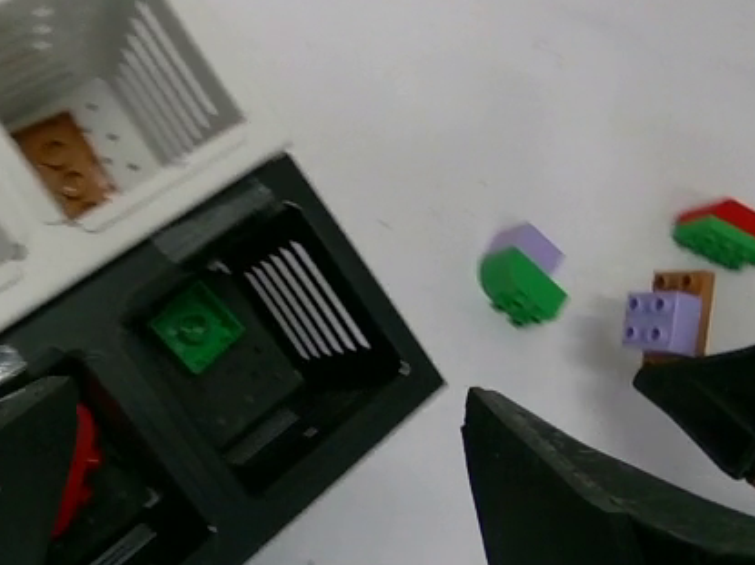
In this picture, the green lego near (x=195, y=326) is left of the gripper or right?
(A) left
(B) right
A
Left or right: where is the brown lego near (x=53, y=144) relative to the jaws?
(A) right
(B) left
B
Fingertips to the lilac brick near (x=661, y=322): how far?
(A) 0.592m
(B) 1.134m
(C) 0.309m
C
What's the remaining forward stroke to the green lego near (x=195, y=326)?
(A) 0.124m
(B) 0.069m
A
